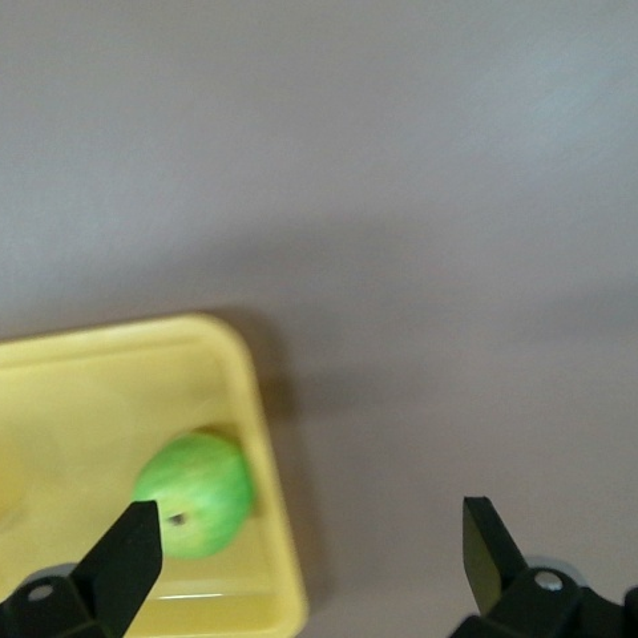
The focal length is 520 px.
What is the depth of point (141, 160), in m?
0.337
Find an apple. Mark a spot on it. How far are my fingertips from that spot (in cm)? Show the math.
Where the fingertips would meet: at (312, 508), depth ≈ 16.4 cm
Apple: at (197, 479), depth ≈ 33.0 cm
Forward = object depth − fingertip depth = 33.0 − 16.4 = 16.6 cm
Right of the fingertips ≈ -8.5 cm
Down from the fingertips ≈ 4.2 cm
Distance = √(forward² + right² + down²) = √(16.6² + (-8.5)² + 4.2²) = 19.1 cm
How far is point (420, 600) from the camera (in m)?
0.405
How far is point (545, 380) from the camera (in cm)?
34.5
